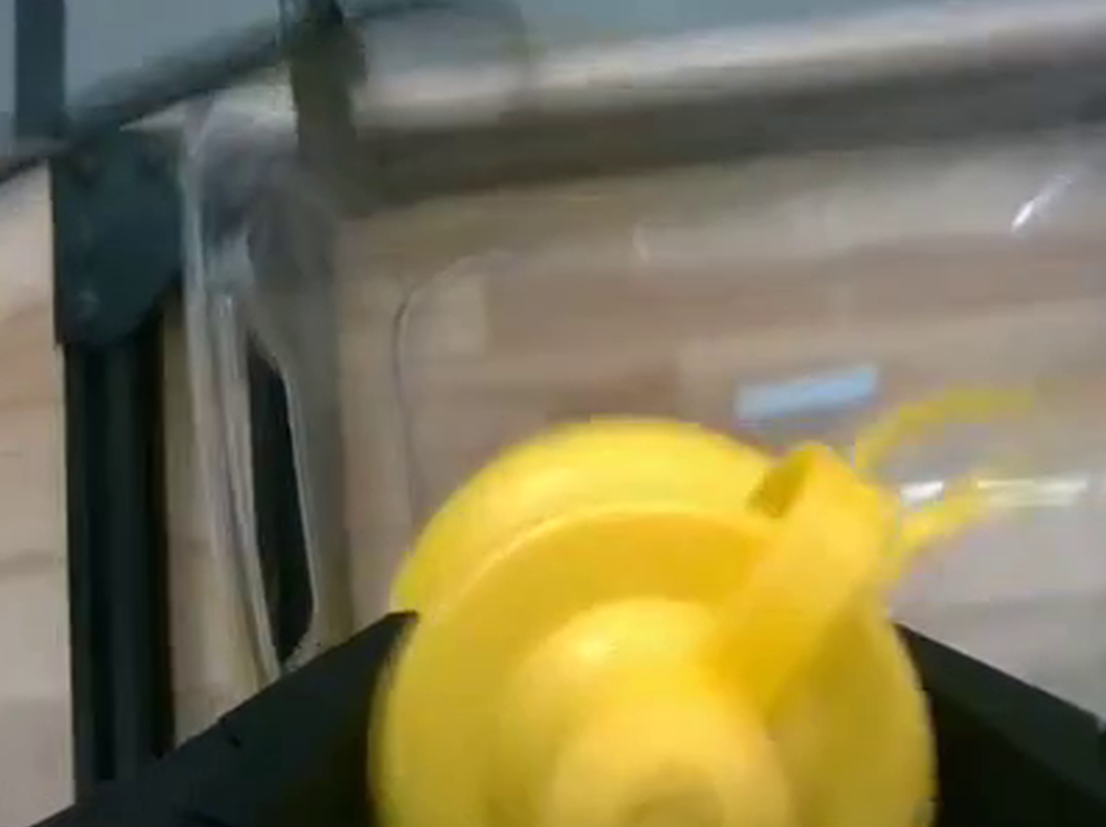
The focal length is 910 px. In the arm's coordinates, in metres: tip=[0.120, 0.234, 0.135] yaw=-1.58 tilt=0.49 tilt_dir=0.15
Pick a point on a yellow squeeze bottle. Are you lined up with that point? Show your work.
Yellow squeeze bottle: at (650, 758)
Spot straight below the gripper: (635, 645)
Error right in the picture ~ 0.002 m
Error up in the picture ~ -0.009 m
Picture right, in the arm's axes = (cos(yaw), sin(yaw)) = (cos(-1.58), sin(-1.58)) = (-0.009, -1.000)
Picture up, in the arm's axes = (-sin(yaw), cos(yaw)) = (1.000, -0.009)
Move = error right * picture right + error up * picture up = 0.002 * (-0.009, -1.000) + (-0.009) * (1.000, -0.009) = (-0.009, -0.002) m
New position = tip + move = (0.120, 0.234) + (-0.009, -0.002) = (0.111, 0.232) m
Distance to move = sqrt((-0.009)**2 + (-0.002)**2) = 0.009 m
Lined up (within 0.02 m)? 0.009 < 0.02, so yes
